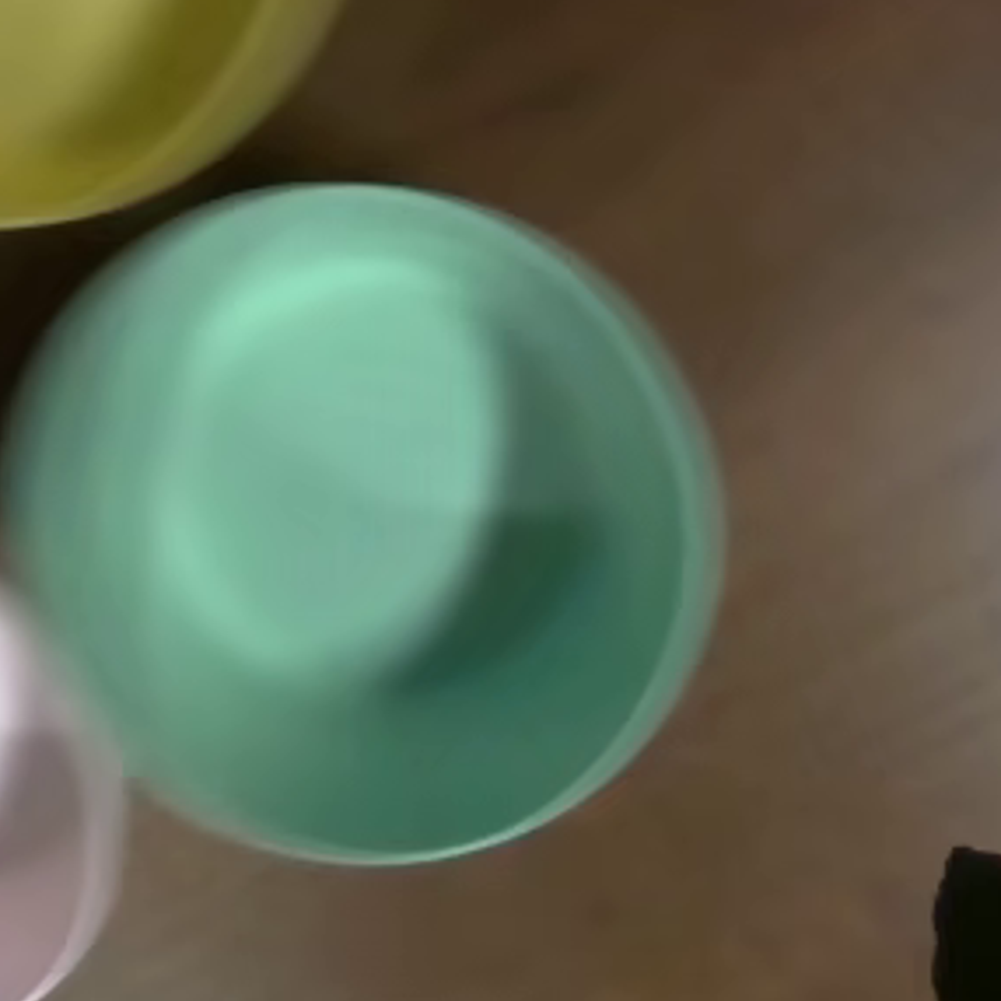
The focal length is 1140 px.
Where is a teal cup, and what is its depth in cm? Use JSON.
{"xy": [365, 533], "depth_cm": 23.9}
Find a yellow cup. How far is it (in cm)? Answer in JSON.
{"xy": [8, 43], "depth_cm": 22.6}
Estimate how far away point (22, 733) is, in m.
0.267
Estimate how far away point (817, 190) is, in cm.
20.7
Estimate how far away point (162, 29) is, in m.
0.220
